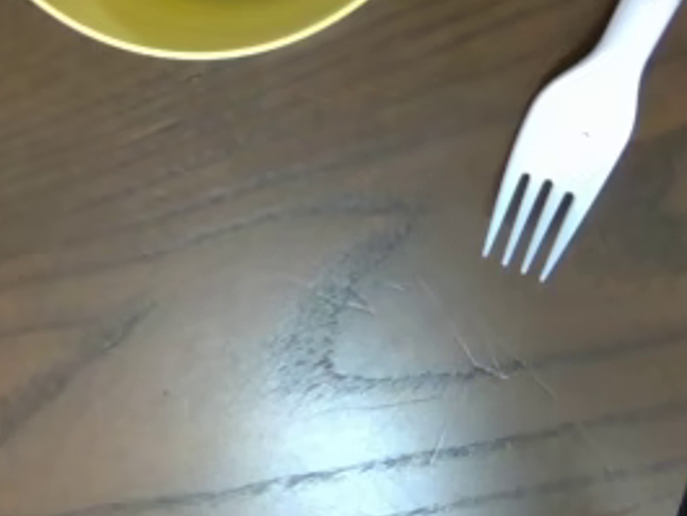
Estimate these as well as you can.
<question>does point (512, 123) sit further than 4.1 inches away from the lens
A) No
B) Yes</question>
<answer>B</answer>
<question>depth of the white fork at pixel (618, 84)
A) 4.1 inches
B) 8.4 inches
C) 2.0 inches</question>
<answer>B</answer>
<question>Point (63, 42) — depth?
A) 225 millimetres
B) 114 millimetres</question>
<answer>A</answer>
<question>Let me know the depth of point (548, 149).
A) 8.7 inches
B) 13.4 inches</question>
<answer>A</answer>
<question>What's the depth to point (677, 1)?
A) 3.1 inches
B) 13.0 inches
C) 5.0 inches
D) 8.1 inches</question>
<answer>D</answer>
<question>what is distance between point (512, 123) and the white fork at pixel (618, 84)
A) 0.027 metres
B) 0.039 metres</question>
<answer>A</answer>
